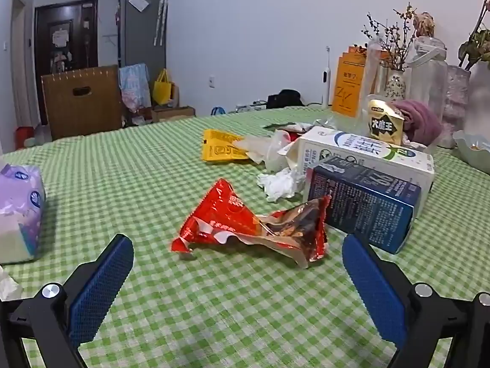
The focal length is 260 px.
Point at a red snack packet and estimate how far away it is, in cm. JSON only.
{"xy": [295, 232], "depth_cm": 20.6}
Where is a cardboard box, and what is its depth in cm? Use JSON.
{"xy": [372, 203], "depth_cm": 23.2}
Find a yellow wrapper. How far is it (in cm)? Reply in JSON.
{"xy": [387, 121], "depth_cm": 32.6}
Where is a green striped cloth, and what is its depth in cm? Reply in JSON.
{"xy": [234, 336], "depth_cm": 14.8}
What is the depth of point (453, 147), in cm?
55.4
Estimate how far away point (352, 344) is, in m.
0.134
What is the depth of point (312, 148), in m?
0.338
